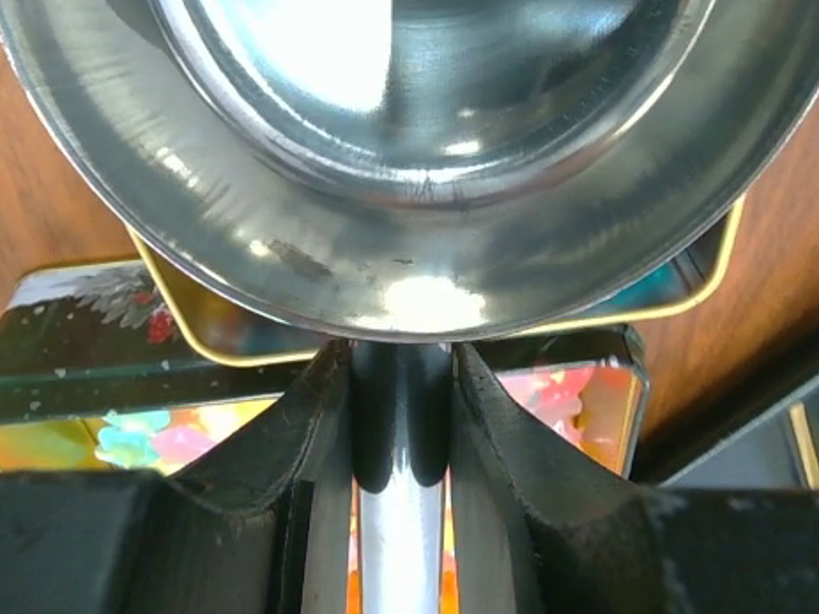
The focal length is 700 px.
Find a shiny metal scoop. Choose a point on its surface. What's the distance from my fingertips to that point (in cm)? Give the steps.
Where the fingertips would meet: pixel (402, 356), depth ~ 14.9 cm
Shiny metal scoop: pixel (420, 107), depth ~ 13.1 cm
Ahead = object depth - fingertip depth = 13.1 - 14.9 = -1.8 cm
Right of the fingertips ~ 0.4 cm
Down from the fingertips ~ -4.9 cm
Distance = sqrt(ahead**2 + right**2 + down**2) = sqrt((-1.8)**2 + 0.4**2 + (-4.9)**2) = 5.2 cm
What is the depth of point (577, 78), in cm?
12.9
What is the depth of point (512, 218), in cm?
12.5
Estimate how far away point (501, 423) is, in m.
0.098
